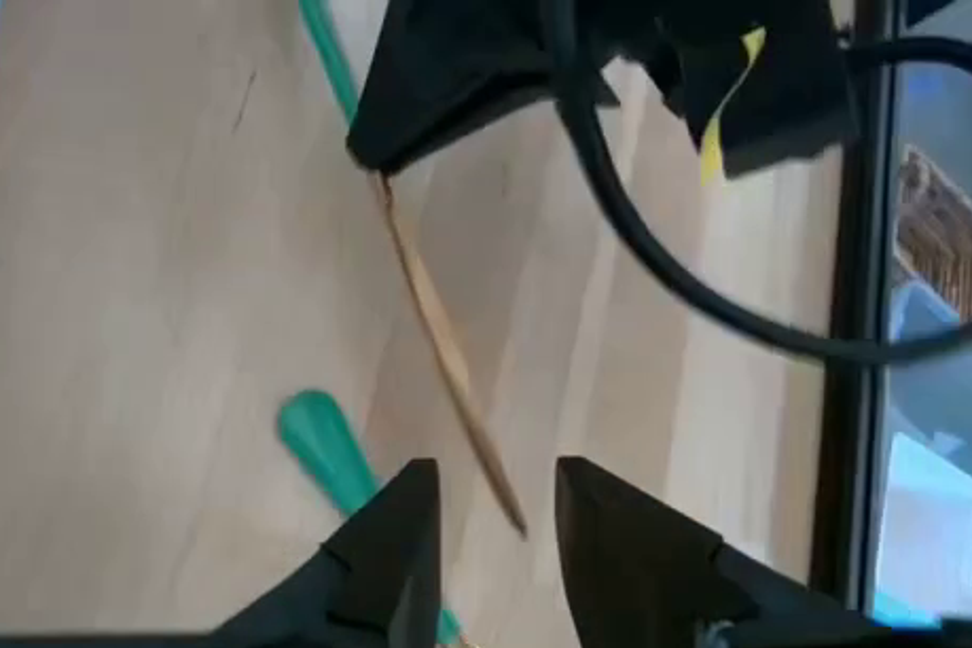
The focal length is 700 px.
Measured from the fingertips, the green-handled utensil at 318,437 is 134 mm away.
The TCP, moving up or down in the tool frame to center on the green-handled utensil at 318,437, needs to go 44 mm down.
